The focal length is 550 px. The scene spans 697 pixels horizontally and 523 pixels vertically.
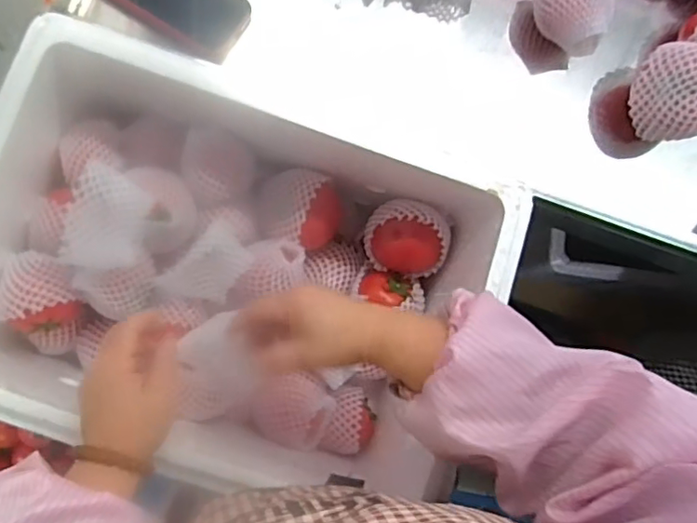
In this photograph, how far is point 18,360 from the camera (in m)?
0.542

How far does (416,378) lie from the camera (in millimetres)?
431

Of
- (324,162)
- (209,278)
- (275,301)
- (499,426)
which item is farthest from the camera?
(324,162)

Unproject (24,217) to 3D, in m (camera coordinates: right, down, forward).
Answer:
(-0.343, -0.047, 0.540)

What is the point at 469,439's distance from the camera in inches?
15.06

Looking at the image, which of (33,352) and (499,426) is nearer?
(499,426)

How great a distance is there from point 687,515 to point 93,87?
0.585 m

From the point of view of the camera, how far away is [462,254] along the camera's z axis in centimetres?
61.7

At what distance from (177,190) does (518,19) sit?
441 millimetres

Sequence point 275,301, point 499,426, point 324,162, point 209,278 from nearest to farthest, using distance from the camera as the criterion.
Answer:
point 499,426 → point 275,301 → point 209,278 → point 324,162

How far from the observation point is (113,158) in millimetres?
579

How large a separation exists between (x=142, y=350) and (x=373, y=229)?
0.301 meters

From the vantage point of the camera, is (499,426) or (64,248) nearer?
(499,426)

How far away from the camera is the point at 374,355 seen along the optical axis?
0.438 metres

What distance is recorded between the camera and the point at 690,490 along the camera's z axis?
0.322 metres

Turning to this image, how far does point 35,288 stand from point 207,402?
21.1cm

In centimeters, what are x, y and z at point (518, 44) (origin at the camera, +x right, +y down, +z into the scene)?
(19.4, -25.4, 67.1)

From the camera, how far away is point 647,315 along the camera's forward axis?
44.81 inches

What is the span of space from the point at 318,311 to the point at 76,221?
0.243 metres

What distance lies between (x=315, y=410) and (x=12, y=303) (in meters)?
0.337

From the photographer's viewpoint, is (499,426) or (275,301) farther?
(275,301)

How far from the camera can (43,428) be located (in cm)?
44.8

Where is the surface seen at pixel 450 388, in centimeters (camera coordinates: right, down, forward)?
(6.7, 8.5, 38.9)
